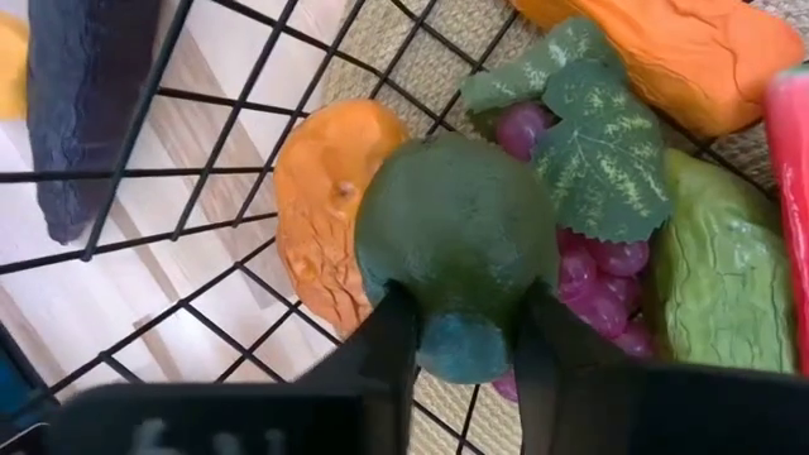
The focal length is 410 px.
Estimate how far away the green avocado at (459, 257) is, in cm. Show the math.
Actual size ≈ 4.5 cm
Endpoints: (361, 203), (523, 292)
Apparent size = √((523 − 361)² + (292 − 203)²) = 185 px
Distance from the camera = focal length × actual size / apparent size = 410 × 4.5 / 185 = 10.0 cm
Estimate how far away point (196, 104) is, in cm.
18.4
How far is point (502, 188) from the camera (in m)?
0.09
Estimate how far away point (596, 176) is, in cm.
11.2
